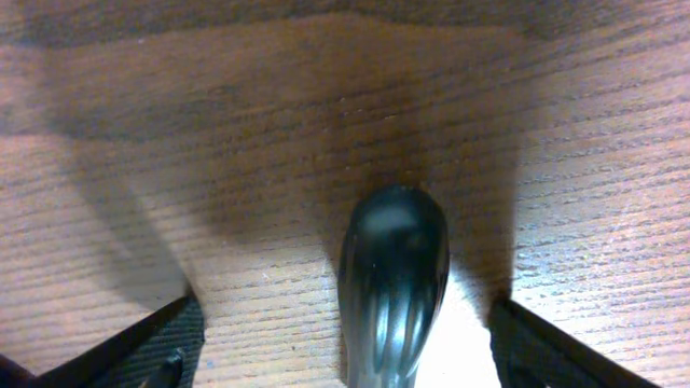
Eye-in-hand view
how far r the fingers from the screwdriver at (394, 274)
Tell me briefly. Roughly 39 millimetres.
